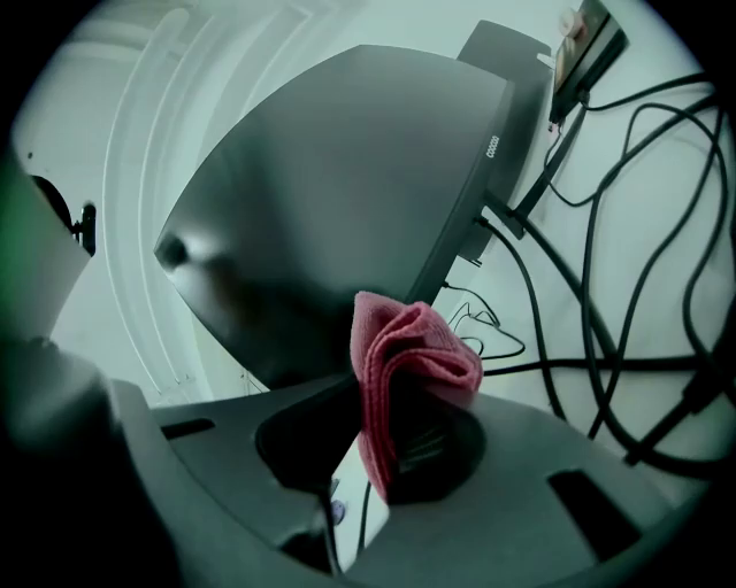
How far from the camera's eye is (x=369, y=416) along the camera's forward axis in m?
0.090

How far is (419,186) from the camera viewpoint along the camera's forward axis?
0.144 m

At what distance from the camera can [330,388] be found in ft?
0.250

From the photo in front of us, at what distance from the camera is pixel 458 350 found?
0.099 meters

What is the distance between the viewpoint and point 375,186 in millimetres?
148

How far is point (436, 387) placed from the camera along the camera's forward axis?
78 millimetres

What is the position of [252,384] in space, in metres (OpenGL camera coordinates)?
(-1.164, -0.937, -1.397)

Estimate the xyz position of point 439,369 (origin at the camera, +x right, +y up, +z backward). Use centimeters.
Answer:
(4.1, -4.7, -9.3)

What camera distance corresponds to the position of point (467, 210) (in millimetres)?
142

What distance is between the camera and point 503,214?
0.199 metres

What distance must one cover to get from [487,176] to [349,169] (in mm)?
138

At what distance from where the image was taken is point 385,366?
9.3cm

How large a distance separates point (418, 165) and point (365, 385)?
0.186 m

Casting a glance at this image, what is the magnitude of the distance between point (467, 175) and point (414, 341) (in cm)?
16.3

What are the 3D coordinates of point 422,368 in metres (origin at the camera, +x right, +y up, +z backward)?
(0.030, -0.046, -0.094)
